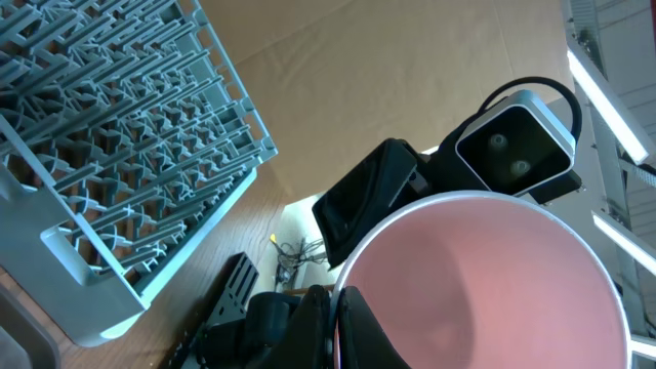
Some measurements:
### Camera distance of the surface at (402,39)?
770mm

### What's the depth of the surface at (87,347) in this frame?
346mm

### How far are the surface at (453,198) and the surface at (606,160) from each other?
4533mm

### Let me know whether the surface at (453,198) is farther from the camera than 65mm. Reply YES or NO.
YES

### Where along the depth axis is the surface at (195,112), counting from the camera?
642mm

### Which one is deeper in the image, the surface at (69,158) or the surface at (630,206)?
The surface at (630,206)

### how far away is the surface at (606,160) from the camera in this shot
3549mm

### Measure the surface at (195,112) to the surface at (69,158), straight line.
281mm

